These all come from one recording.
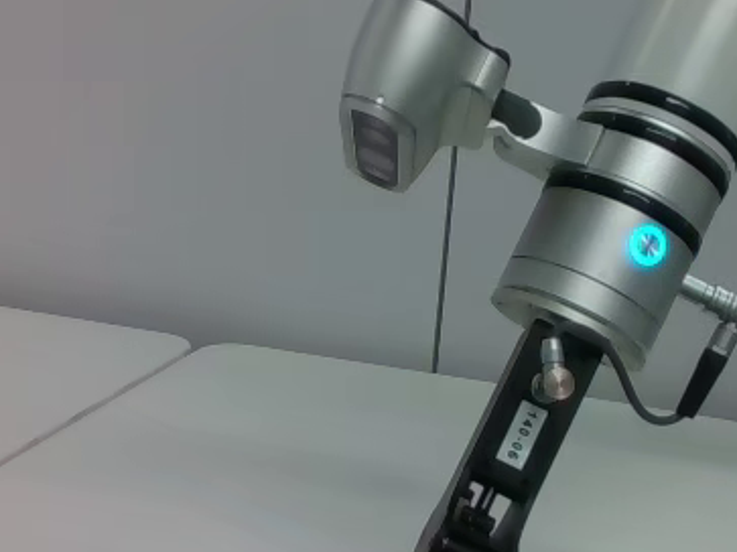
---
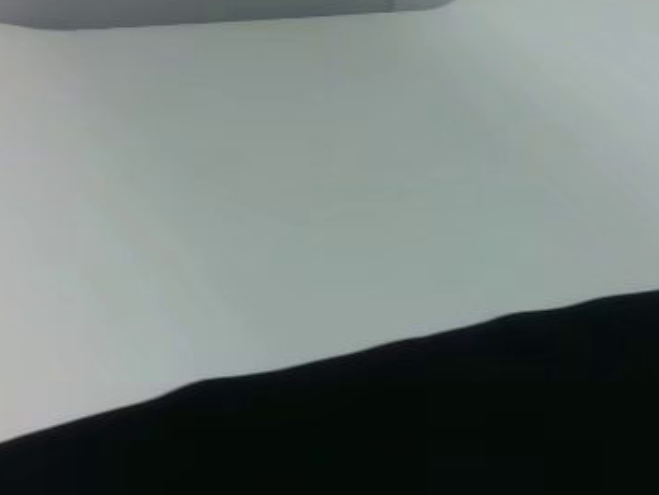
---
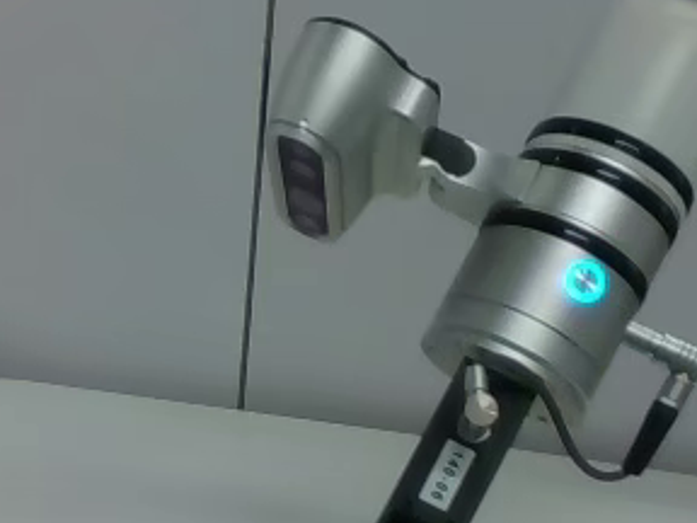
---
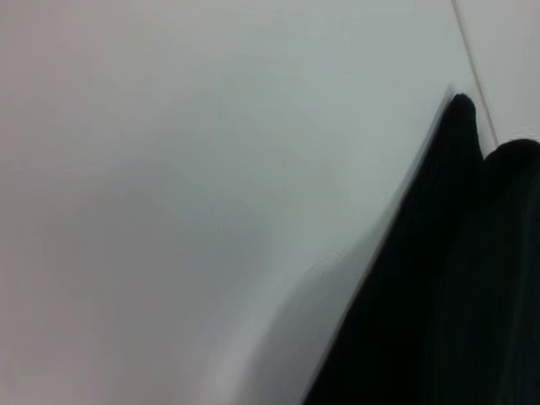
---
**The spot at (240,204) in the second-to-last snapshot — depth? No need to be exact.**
82 cm

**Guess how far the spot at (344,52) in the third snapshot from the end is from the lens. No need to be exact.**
77 cm

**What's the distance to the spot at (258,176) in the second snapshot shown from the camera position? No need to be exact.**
60 cm

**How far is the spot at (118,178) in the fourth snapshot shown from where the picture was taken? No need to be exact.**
14 cm

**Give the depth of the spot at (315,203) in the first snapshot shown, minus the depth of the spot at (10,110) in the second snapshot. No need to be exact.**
22 cm

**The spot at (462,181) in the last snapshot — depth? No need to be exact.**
27 cm

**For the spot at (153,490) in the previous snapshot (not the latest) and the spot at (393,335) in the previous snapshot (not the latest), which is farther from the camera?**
the spot at (393,335) in the previous snapshot (not the latest)

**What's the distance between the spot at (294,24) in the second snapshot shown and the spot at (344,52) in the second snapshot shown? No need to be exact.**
5 cm

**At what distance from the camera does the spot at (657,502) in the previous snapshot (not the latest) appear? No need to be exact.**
76 cm

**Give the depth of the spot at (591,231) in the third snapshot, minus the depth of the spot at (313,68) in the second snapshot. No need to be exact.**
-29 cm

